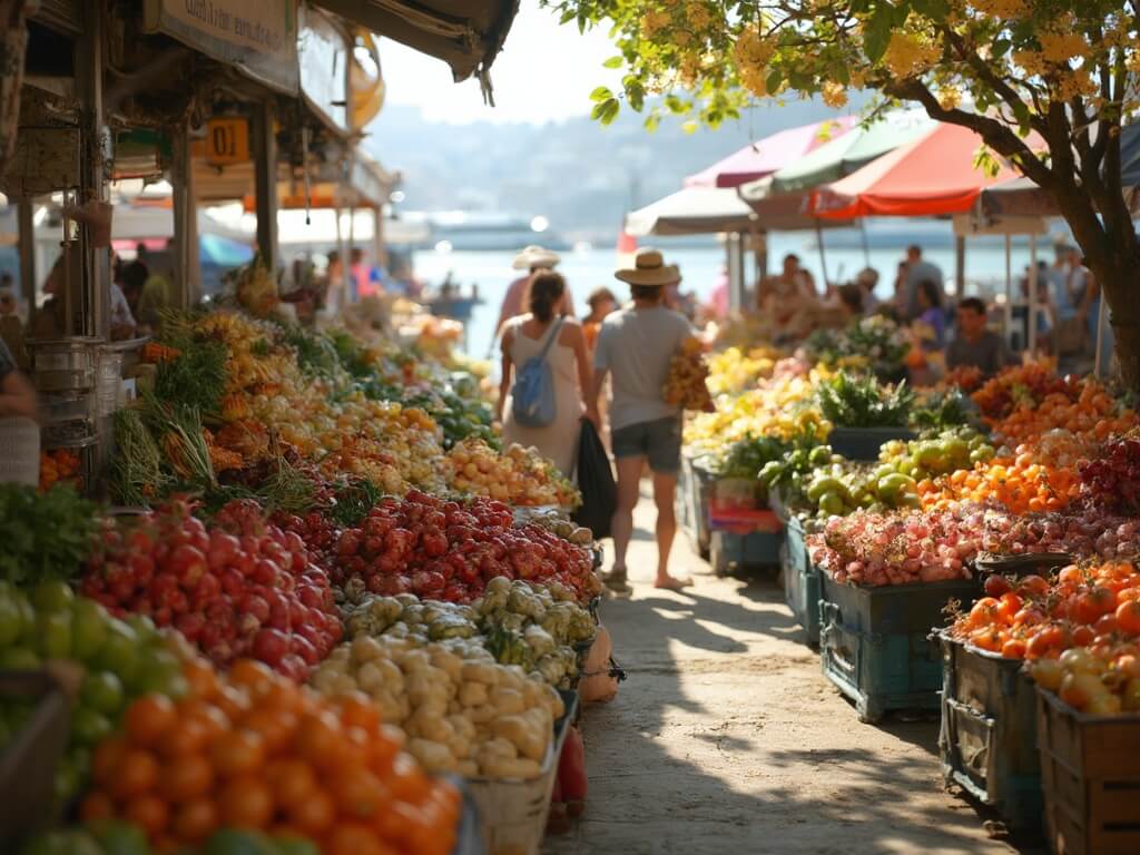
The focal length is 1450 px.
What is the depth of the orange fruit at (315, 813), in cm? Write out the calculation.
Edge pixels: (314, 789), (314, 838)
Real span ~ 9.6 cm
Apparent span = 838 - 789 = 49 px
Depth = focal length * real span / apparent span = 1450 * 9.6 / 49 = 284.1 cm
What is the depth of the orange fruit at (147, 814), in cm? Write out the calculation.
Edge pixels: (129, 802), (165, 830)
Real span ~ 9.0 cm
Apparent span = sqrt((165 - 129)**2 + (830 - 802)**2) = 46 px
Depth = focal length * real span / apparent span = 1450 * 9.0 / 46 = 283.7 cm
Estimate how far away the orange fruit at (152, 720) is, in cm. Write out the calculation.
Edge pixels: (169, 698), (130, 739)
Real span ~ 11.8 cm
Apparent span = sqrt((169 - 130)**2 + (739 - 698)**2) = 57 px
Depth = focal length * real span / apparent span = 1450 * 11.8 / 57 = 300.2 cm
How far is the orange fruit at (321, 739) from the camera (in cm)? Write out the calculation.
Edge pixels: (322, 711), (322, 768)
Real span ~ 11.7 cm
Apparent span = 768 - 711 = 57 px
Depth = focal length * real span / apparent span = 1450 * 11.7 / 57 = 297.6 cm
